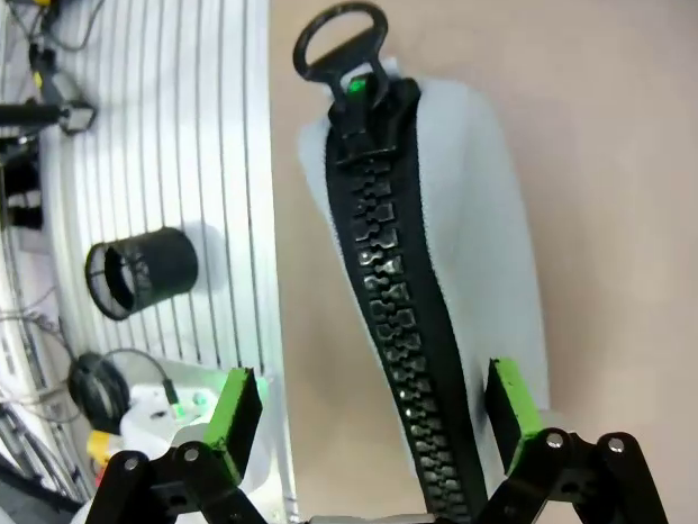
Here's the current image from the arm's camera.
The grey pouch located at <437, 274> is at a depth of 12.3 centimeters.
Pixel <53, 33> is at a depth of 44.7 centimeters.
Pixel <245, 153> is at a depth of 38.8 centimeters.
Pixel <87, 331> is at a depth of 53.9 centimeters.
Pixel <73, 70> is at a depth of 44.7 centimeters.
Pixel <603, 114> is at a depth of 16.6 centimeters.
